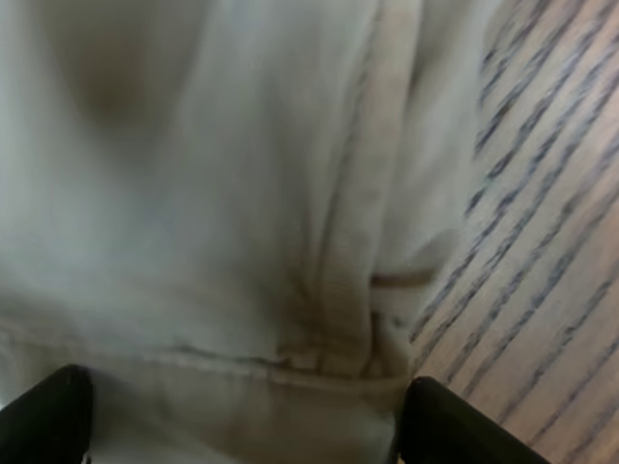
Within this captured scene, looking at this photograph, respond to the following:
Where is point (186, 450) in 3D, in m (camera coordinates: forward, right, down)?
(0.099, -0.023, 0.041)

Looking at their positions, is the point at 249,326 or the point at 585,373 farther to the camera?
the point at 585,373

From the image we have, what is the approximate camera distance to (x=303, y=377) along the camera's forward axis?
9.5cm

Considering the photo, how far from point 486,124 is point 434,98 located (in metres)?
0.014

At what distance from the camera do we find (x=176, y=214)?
0.274 ft

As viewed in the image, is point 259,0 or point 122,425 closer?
point 259,0

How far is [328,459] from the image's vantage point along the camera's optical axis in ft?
0.325

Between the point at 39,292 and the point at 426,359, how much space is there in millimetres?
75

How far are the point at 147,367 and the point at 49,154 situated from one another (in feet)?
0.134

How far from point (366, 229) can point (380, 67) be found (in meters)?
0.026

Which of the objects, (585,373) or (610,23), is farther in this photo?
(585,373)

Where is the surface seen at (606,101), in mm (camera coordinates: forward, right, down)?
(92, 49, -22)

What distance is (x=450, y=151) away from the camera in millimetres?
89

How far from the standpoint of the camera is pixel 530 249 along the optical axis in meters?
0.102

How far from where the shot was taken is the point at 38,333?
9.1 centimetres

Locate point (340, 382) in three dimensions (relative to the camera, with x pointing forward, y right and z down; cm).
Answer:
(9.6, 0.5, 2.6)

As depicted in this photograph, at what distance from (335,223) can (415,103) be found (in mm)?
22

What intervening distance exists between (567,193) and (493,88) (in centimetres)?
2.4

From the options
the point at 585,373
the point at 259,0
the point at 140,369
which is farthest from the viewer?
the point at 585,373

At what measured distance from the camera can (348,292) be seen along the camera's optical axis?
0.091 m

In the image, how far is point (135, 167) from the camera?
8.1cm

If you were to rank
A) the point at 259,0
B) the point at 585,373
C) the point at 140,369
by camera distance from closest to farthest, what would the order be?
the point at 259,0
the point at 140,369
the point at 585,373

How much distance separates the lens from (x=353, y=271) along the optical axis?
0.090 m
